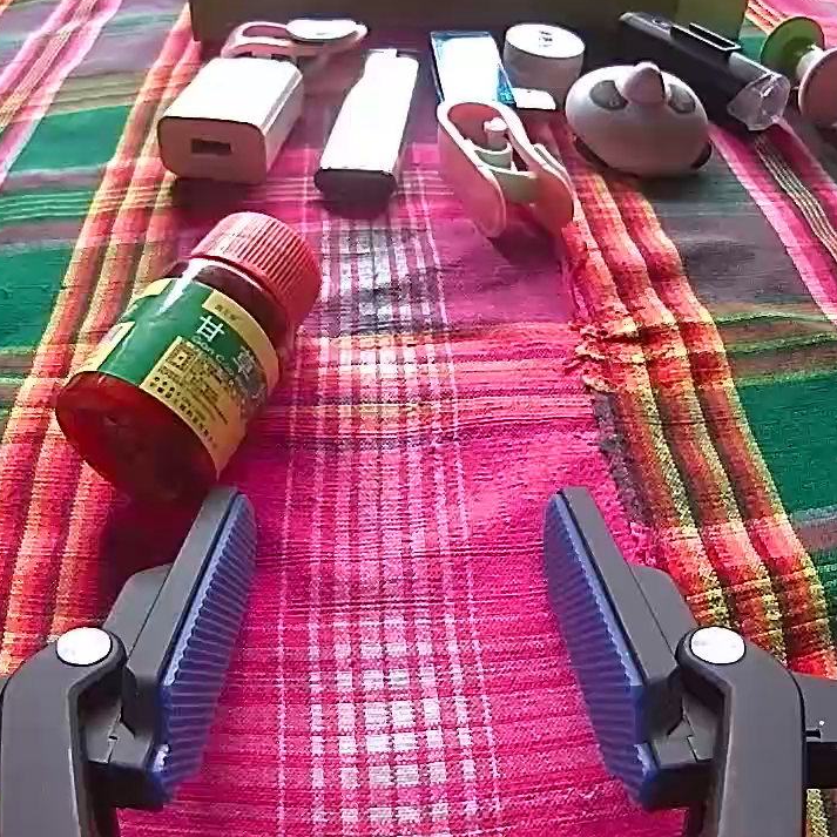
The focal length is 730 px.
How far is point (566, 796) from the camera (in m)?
0.092
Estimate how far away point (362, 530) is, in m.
0.127
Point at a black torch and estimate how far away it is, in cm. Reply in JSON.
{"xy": [704, 69], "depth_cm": 22.7}
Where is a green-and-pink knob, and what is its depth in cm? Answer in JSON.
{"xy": [821, 65], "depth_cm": 21.6}
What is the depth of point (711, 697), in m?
0.068
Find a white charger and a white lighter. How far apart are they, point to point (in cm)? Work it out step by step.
White charger: pixel (231, 115), depth ~ 19.0 cm
White lighter: pixel (364, 123), depth ~ 20.8 cm
Offset in the image plane ~ 3.6 cm
Depth offset = 20.8 - 19.0 = 1.8 cm
Distance = sqrt(offset in the image plane**2 + depth offset**2) = sqrt(3.6**2 + 1.8**2) = 4.0 cm
